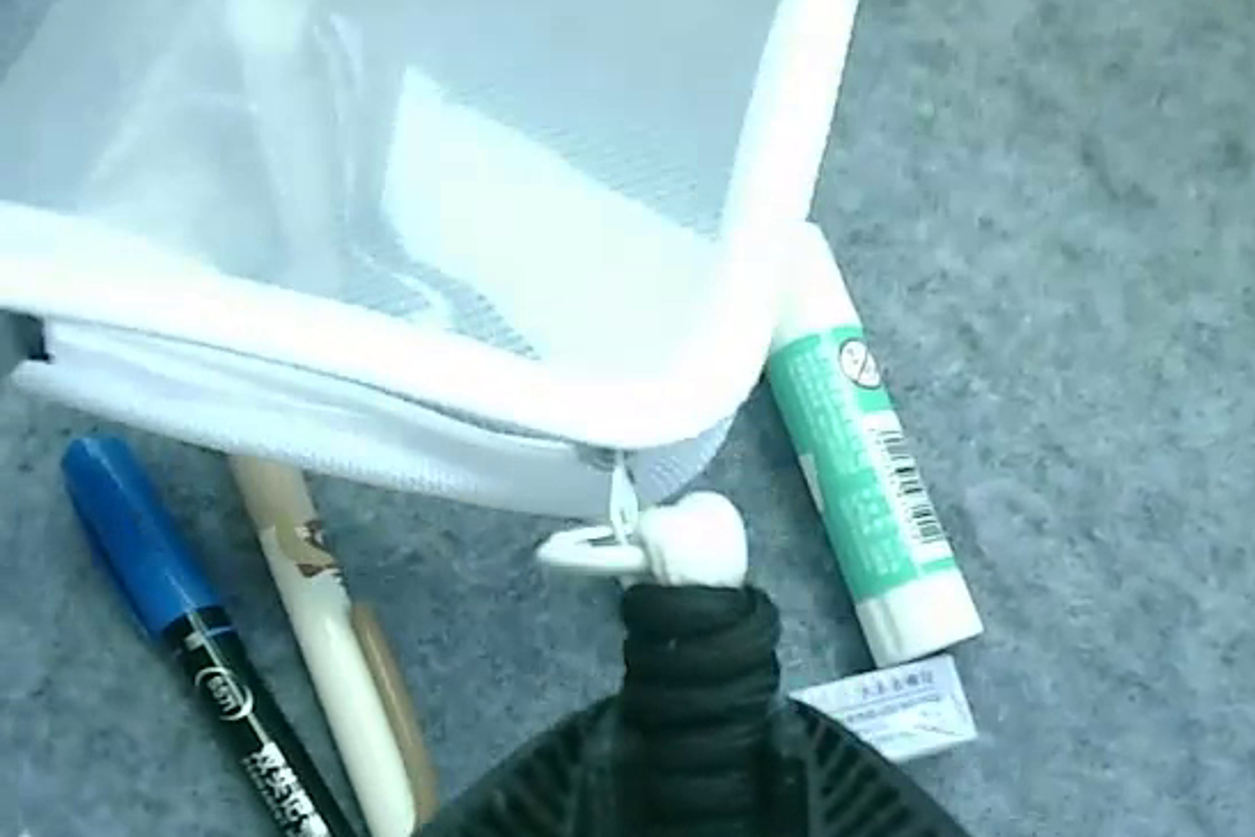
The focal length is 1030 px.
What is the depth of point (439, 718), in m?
0.189
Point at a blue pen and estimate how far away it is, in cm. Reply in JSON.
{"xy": [196, 645], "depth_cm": 18.2}
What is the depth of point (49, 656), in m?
0.191
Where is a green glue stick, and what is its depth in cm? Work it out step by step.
Location: (870, 450)
Endpoints: (798, 467), (900, 426)
Span in pixels = √((900 - 798)² + (467 - 426)²) = 110 px
Actual span ≈ 2.0 cm
Depth = focal length × actual span / span in pixels = 1030 × 2.0 / 110 = 18.7 cm
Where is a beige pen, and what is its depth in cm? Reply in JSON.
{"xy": [333, 645], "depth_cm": 18.4}
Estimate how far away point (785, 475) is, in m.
0.199
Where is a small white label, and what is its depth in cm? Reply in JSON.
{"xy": [893, 702], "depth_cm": 17.4}
